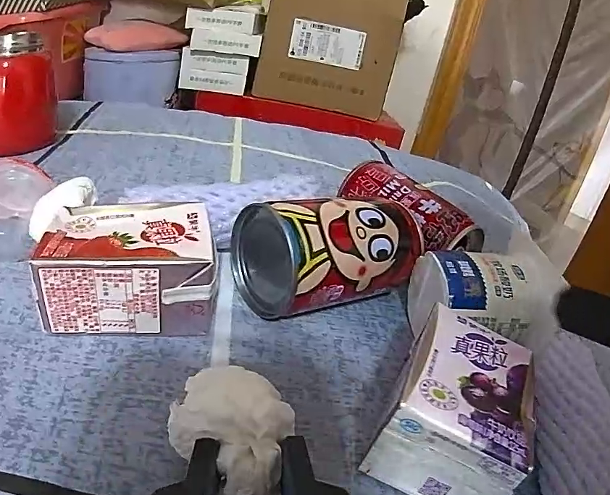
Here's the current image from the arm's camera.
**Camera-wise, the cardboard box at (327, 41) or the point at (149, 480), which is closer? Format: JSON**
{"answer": "point at (149, 480)"}

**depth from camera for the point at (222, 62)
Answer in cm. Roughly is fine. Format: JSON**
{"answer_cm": 74}

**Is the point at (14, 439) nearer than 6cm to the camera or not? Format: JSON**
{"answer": false}

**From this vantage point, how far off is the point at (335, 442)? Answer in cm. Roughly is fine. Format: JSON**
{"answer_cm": 15}

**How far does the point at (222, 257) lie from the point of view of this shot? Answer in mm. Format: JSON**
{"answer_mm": 231}

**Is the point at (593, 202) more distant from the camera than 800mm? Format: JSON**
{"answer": true}

